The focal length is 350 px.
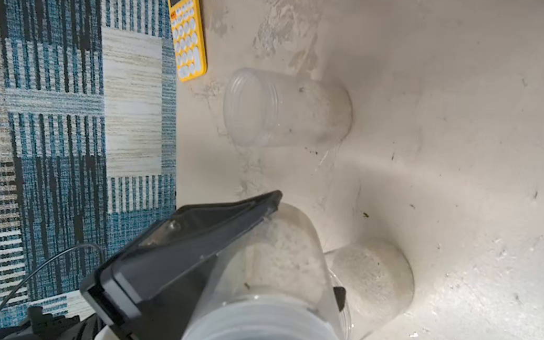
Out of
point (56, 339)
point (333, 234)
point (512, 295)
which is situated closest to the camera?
point (56, 339)

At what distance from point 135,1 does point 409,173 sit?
0.591 m

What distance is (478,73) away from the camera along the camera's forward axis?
0.953ft

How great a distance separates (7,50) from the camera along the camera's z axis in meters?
0.583

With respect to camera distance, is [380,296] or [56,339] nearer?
[56,339]

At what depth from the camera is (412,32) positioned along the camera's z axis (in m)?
0.332

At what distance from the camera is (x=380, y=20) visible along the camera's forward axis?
356mm

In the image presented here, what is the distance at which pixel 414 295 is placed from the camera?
33.6cm

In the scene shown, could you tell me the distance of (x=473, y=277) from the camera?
294 millimetres

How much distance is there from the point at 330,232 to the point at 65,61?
0.527 meters

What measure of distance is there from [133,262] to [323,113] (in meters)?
0.239

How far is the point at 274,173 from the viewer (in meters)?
0.487

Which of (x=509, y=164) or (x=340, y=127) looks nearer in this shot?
(x=509, y=164)

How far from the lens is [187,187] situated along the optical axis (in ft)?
2.228

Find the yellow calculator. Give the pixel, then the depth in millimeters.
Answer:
(186, 25), 609 millimeters

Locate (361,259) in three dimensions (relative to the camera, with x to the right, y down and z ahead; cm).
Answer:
(8.4, 7.9, 32.0)

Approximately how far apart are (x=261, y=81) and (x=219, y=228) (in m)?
0.175

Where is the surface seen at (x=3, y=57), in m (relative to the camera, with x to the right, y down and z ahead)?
(-0.408, -0.156, 0.582)
